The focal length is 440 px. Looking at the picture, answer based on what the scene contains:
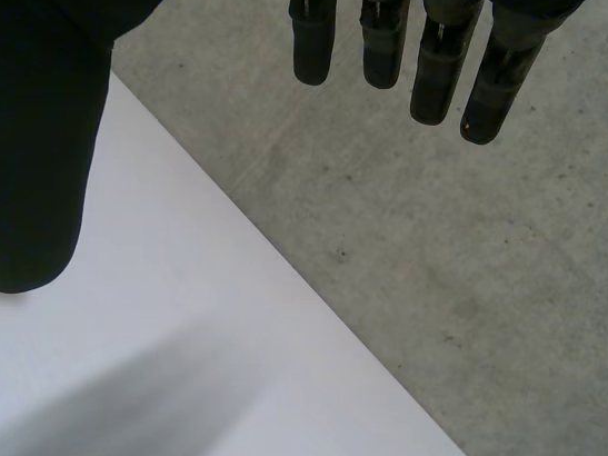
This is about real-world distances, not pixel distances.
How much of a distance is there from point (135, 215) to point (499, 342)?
520 mm

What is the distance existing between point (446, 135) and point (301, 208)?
24.0cm

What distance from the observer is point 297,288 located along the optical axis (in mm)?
665

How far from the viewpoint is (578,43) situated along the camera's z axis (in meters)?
0.552

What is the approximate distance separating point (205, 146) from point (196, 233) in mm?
230

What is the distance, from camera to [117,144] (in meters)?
0.600

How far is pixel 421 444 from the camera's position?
58.4 cm

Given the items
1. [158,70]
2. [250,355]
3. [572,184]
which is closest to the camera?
[250,355]

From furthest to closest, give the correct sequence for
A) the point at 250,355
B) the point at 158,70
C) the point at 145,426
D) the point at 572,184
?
the point at 158,70 > the point at 572,184 > the point at 250,355 > the point at 145,426

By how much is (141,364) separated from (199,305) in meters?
0.118

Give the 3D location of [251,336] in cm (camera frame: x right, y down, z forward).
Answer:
(-5.8, 12.1, 48.6)

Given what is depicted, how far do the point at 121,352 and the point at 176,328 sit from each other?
0.228 ft

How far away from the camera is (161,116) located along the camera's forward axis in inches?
30.21

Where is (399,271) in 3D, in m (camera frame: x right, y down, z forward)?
(0.143, 0.066, 0.659)

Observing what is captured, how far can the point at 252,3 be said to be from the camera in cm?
68.9

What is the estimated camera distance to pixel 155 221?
0.522 m

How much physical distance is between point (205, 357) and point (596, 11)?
0.608m

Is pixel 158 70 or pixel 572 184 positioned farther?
pixel 158 70

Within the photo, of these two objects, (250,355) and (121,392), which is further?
(250,355)

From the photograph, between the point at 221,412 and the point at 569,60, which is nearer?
the point at 221,412

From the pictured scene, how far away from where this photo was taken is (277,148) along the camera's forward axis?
2.307ft

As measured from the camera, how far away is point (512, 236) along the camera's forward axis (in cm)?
60.2

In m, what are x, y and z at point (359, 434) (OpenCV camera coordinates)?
(0.064, 0.236, 0.495)
